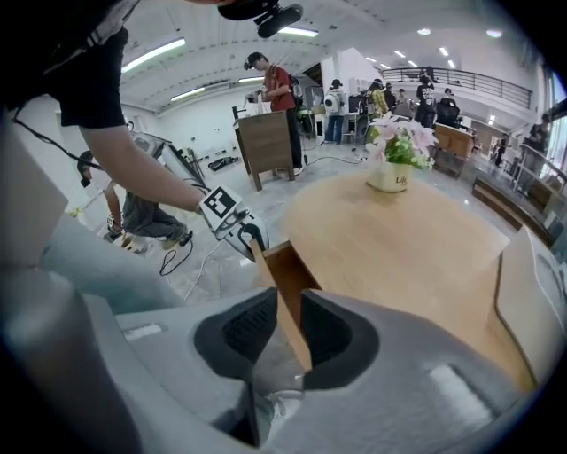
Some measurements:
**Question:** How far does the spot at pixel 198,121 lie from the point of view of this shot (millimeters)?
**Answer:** ~3886 millimeters

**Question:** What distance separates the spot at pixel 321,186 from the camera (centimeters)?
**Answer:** ~37.2 centimeters

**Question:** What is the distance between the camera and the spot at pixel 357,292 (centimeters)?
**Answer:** ~14.7 centimeters

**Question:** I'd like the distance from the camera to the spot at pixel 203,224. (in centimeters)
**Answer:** ~116.0 centimeters

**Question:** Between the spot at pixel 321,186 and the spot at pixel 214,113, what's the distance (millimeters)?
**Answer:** ~6155 millimeters

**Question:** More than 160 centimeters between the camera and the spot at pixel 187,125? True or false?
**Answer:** True

